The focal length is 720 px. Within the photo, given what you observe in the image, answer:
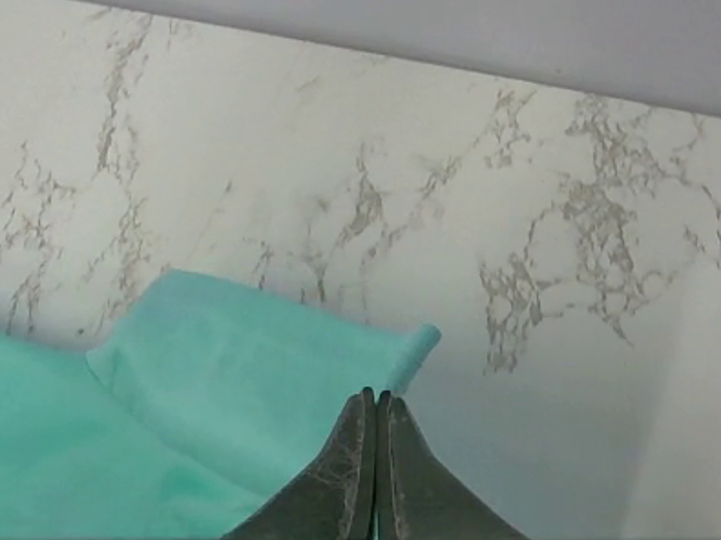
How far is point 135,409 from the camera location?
28.6 cm

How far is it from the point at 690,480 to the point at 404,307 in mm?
127

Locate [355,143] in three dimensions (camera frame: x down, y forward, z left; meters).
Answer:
(-0.059, 0.341, 0.002)

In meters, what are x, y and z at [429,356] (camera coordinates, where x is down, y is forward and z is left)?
(0.035, 0.285, -0.028)

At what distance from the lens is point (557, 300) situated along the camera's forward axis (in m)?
0.28

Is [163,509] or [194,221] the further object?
[194,221]

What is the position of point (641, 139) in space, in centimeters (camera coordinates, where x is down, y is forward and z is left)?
(-5.6, 30.7, -12.1)

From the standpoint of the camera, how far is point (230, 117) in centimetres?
36.7

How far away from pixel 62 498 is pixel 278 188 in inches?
6.48

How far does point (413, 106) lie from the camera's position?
0.34 metres

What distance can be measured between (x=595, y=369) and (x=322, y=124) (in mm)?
174

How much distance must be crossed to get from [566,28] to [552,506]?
0.19m

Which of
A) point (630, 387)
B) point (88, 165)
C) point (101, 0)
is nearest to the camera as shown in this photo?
point (630, 387)

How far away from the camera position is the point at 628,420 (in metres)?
0.26

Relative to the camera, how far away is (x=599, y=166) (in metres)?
0.30

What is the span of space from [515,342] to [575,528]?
7.4 cm

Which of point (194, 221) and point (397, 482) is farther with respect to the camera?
point (194, 221)

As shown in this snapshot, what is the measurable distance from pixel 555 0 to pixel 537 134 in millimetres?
56

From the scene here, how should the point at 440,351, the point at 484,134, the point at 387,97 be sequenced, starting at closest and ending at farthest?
1. the point at 440,351
2. the point at 484,134
3. the point at 387,97

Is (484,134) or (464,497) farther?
(484,134)

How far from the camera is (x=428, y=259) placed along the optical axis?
0.30m

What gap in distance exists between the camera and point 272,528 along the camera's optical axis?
8.2cm

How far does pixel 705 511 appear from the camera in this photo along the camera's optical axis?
235mm
